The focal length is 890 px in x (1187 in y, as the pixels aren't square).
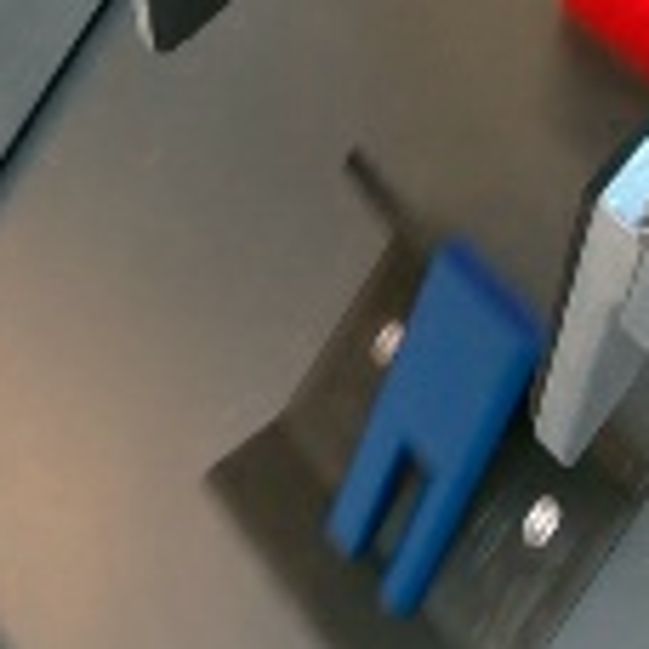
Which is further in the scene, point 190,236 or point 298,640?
point 190,236

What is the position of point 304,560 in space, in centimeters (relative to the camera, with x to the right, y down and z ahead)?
(-0.7, 6.4, 32.0)

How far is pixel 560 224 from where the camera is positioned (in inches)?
13.29

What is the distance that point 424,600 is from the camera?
326 mm

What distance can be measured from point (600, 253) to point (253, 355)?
27.7 cm

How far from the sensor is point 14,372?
0.407 meters

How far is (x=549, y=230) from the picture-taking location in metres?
0.338

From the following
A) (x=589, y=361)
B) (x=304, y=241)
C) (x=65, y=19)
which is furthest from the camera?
(x=65, y=19)

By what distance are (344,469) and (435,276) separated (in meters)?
0.091

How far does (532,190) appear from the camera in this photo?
343 mm

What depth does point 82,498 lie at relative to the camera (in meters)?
0.387

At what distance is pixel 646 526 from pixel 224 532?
0.163m

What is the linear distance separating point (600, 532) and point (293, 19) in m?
0.204

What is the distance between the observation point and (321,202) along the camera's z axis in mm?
370

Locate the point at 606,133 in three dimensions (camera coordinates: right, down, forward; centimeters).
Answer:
(10.7, -5.4, 33.7)

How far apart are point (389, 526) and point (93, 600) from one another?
0.135m

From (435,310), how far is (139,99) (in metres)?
0.191

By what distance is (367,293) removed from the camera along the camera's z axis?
0.350 meters

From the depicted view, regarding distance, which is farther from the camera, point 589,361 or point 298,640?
point 298,640

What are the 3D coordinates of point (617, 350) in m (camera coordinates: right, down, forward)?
(0.036, 0.002, 0.109)

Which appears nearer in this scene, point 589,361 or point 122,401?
point 589,361

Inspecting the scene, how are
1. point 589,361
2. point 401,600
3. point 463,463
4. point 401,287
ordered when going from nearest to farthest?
1. point 589,361
2. point 463,463
3. point 401,600
4. point 401,287

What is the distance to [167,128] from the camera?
1.311 feet
